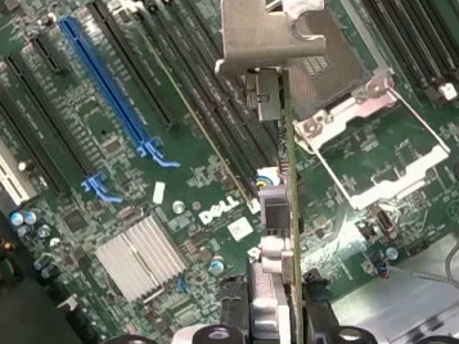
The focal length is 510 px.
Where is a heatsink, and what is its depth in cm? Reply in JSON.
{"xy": [140, 258], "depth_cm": 32.1}
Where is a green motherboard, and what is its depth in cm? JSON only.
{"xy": [4, 43], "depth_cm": 31.2}
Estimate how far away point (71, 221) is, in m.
0.322
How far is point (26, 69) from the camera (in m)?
0.313
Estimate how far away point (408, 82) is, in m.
0.315
